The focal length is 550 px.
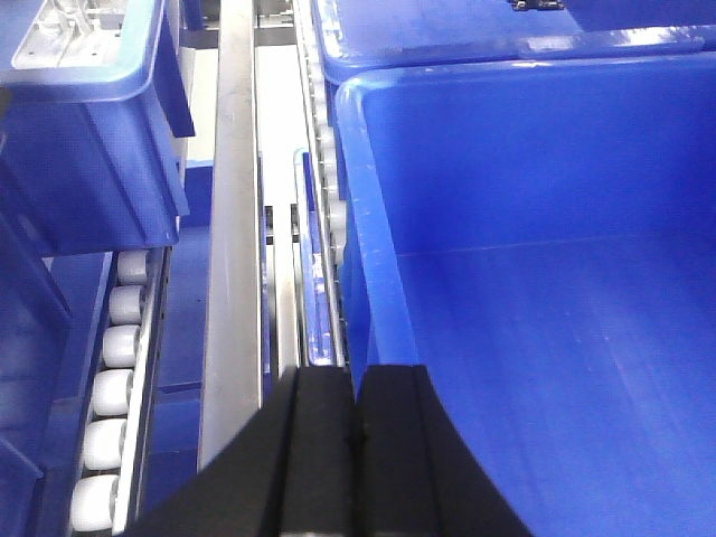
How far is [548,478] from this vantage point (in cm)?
33.7

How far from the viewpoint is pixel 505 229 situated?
445mm

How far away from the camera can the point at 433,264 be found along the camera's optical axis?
0.448 m

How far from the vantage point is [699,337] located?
16.09 inches

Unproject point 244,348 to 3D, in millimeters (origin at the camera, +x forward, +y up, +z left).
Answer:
(372, -71, 66)

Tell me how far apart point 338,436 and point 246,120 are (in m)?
0.464

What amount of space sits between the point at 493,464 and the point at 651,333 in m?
0.167

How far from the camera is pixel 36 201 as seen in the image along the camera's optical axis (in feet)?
1.336

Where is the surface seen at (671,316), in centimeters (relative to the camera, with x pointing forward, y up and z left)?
(42.2, -5.5, -24.8)

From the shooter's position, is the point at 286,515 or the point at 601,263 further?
the point at 601,263

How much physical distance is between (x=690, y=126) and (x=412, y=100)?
0.208m

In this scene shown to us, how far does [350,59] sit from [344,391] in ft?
0.916

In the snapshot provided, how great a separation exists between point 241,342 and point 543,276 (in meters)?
0.241

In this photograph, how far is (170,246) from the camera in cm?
49.6

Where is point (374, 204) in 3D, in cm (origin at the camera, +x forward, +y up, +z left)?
(27.3, 1.9, -1.5)

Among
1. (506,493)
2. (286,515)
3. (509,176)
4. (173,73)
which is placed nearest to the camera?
(286,515)

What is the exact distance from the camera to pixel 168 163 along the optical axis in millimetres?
428

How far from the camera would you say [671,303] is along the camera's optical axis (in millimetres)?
430

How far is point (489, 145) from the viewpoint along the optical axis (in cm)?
37.7

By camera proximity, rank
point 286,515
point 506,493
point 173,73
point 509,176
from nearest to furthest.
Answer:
point 286,515 → point 506,493 → point 509,176 → point 173,73

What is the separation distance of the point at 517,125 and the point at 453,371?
172 mm

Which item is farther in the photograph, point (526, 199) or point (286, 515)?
point (526, 199)
